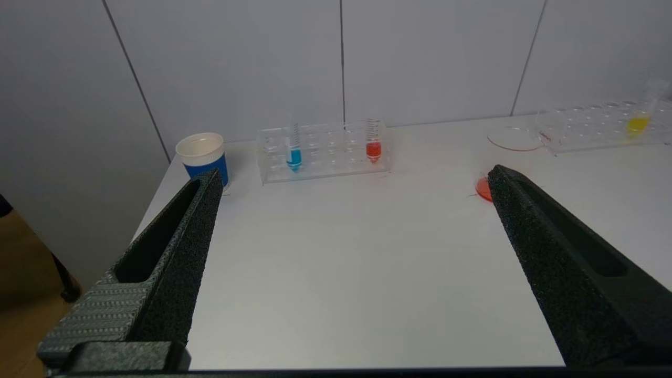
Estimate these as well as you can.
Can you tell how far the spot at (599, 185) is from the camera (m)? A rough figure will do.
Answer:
0.58m
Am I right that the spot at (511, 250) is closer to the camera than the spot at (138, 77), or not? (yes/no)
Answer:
yes
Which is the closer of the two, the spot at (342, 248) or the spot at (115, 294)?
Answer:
the spot at (115, 294)
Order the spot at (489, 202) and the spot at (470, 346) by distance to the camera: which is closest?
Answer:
the spot at (470, 346)
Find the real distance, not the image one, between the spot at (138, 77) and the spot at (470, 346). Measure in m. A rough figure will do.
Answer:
0.72m
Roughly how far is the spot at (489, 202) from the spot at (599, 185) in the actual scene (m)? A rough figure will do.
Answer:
0.20m
